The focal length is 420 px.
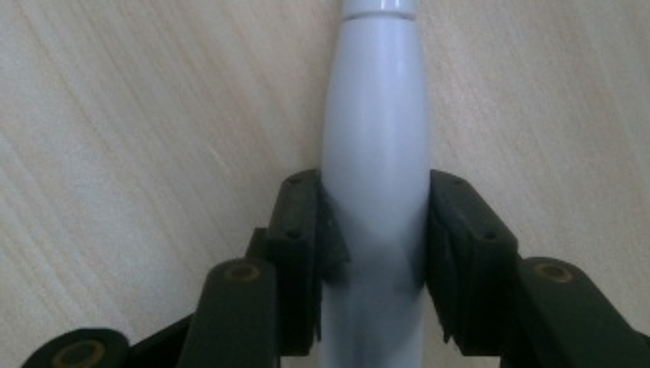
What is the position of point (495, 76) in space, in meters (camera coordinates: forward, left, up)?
(0.117, -0.048, 0.030)

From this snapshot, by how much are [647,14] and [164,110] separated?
135 mm

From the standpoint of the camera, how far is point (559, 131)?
4.77 inches

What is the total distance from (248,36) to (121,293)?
0.266 ft

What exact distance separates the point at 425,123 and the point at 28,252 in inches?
4.39

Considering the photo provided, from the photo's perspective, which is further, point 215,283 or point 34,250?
point 34,250

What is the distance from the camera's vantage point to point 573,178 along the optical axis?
0.125 metres

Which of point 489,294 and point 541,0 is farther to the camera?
point 541,0

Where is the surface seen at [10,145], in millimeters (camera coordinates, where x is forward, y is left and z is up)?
(111, 82, 10)

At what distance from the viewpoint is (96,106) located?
0.110m

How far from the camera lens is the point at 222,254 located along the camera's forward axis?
0.123 m

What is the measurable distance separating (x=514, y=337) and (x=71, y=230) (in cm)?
11.2

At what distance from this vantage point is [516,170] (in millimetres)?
124

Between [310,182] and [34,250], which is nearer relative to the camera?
[310,182]

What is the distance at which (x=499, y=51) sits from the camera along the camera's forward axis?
0.116 meters

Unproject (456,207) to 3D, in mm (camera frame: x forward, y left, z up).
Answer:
(83, -26, -5)

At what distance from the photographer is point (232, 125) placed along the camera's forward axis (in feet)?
0.374

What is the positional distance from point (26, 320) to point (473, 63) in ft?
0.484

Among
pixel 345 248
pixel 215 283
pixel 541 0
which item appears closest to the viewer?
pixel 215 283

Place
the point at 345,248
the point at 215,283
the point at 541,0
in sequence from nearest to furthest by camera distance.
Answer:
the point at 215,283 → the point at 345,248 → the point at 541,0

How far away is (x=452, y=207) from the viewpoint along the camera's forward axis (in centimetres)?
8.4

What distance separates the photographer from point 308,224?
0.254ft

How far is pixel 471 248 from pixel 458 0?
0.073 meters
